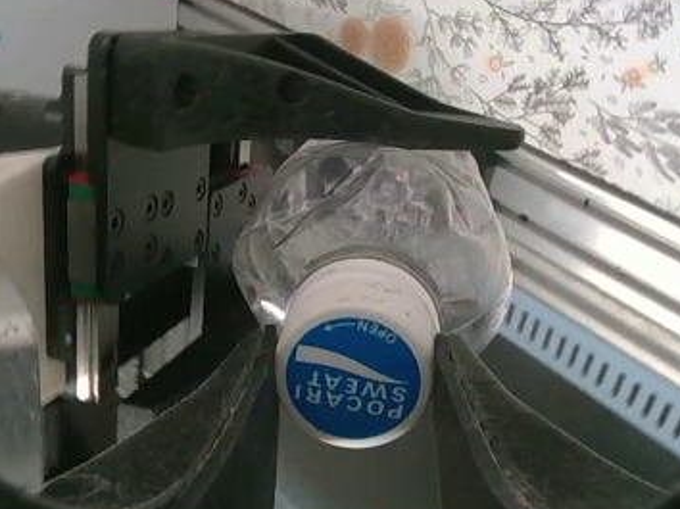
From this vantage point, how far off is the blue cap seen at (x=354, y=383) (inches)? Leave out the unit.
4.4
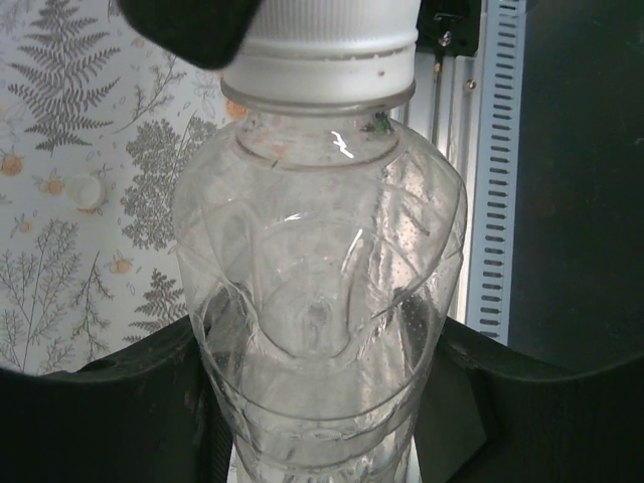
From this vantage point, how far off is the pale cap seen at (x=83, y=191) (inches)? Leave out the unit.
13.8
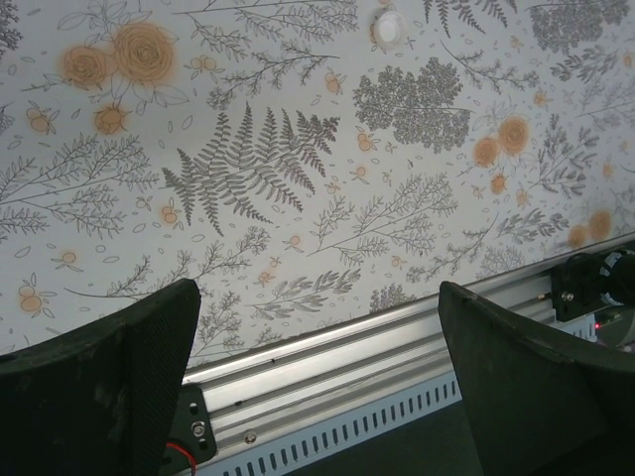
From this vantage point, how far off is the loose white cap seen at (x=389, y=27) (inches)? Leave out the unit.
13.8
